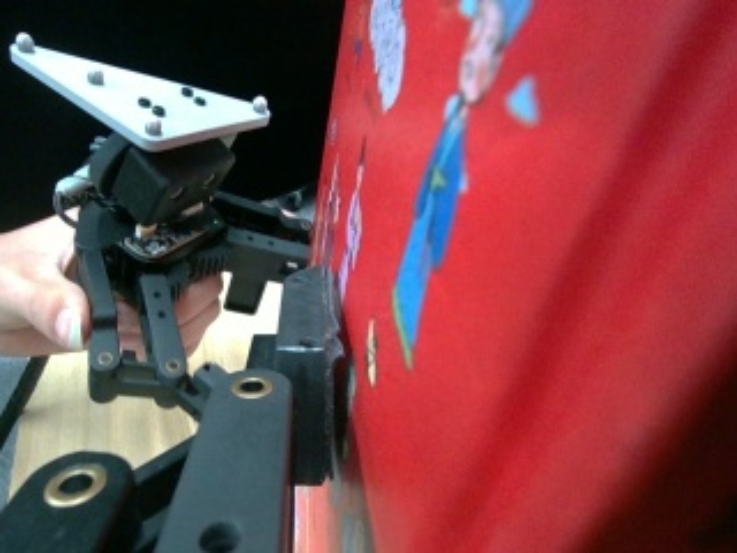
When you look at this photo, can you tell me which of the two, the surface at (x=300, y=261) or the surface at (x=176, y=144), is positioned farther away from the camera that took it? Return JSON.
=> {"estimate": "surface at (x=300, y=261)"}
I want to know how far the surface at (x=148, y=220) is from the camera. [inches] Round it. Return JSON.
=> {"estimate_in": 8}
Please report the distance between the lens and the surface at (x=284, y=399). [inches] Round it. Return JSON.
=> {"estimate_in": 3}
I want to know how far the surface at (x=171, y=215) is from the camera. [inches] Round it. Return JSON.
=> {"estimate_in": 8}
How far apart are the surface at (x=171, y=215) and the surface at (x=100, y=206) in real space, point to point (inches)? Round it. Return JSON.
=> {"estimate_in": 1}
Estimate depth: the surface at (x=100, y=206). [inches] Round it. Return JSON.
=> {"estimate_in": 8}
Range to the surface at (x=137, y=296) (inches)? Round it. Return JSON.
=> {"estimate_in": 8}
